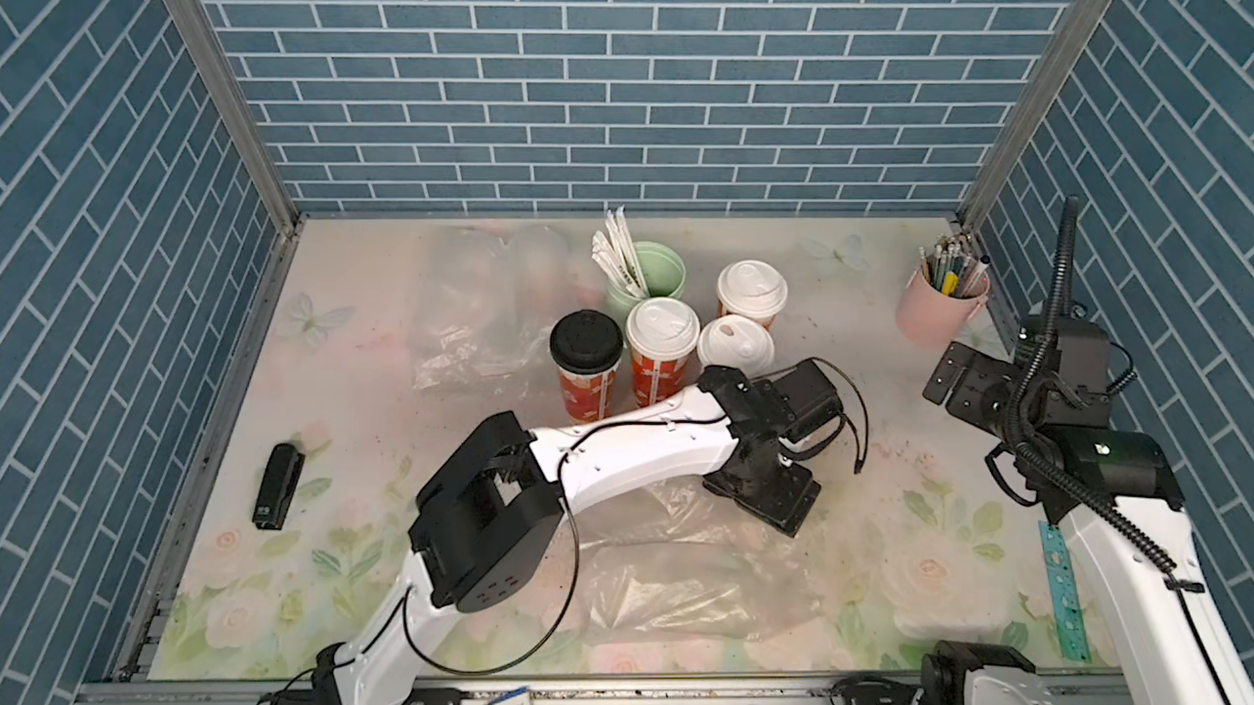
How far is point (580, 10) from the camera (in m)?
0.979
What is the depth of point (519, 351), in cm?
101.9
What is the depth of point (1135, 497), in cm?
49.5
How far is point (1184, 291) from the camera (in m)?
0.821
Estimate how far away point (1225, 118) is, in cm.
77.0
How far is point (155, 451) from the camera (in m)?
0.910
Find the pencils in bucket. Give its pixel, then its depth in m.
(958, 267), 0.965 m
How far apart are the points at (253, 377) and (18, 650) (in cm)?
41.2
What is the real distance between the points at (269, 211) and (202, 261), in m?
0.226
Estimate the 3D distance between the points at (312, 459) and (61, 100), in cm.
50.3
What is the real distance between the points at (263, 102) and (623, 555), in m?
0.845
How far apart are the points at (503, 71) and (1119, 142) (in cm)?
83.3
